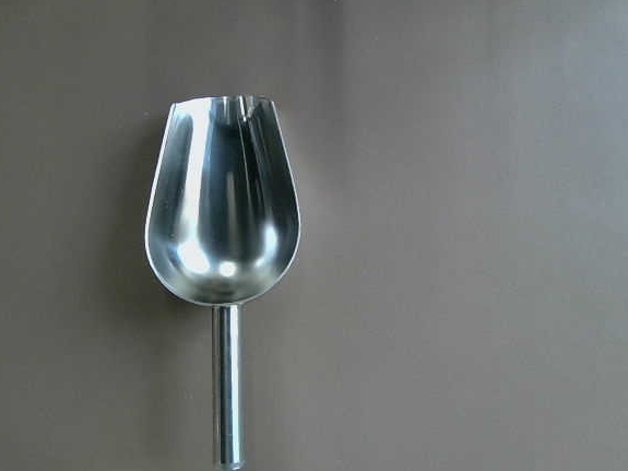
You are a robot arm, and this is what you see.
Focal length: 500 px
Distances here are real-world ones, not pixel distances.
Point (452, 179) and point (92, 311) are 26.9 centimeters apart.
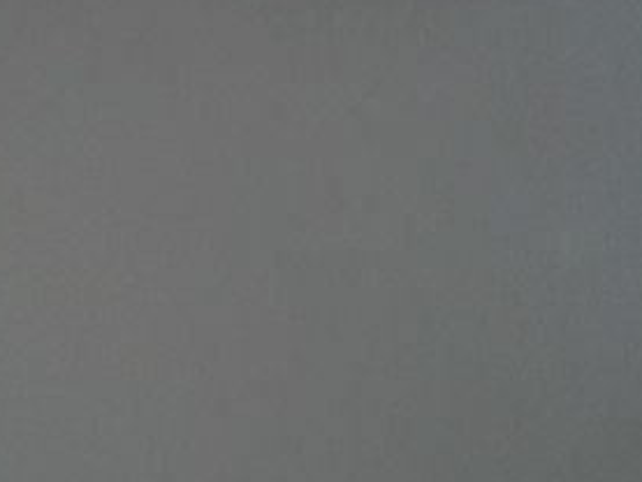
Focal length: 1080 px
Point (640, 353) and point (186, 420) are 12.8 centimeters apart.
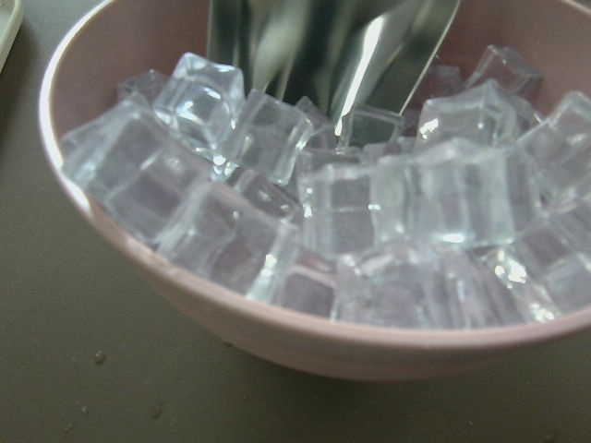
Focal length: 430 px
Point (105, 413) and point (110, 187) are 13.0 centimeters apart.
